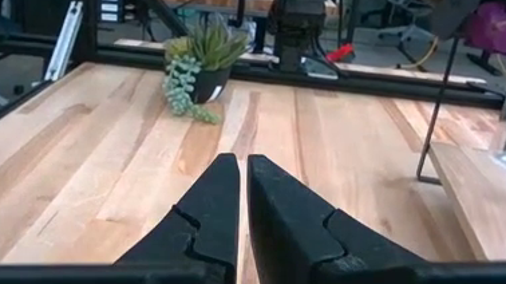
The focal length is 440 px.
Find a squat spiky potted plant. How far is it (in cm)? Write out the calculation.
Position in the image: (202, 54)
Opposite edges: (179, 116), (213, 24)
Size in pixels = sqrt((213 - 179)**2 + (116 - 24)**2) = 98 px
Actual size ~ 13.7 cm
Distance = focal length * actual size / size in pixels = 440 * 13.7 / 98 = 61.5 cm
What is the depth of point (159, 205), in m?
0.404
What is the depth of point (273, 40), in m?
0.744
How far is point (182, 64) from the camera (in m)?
0.608
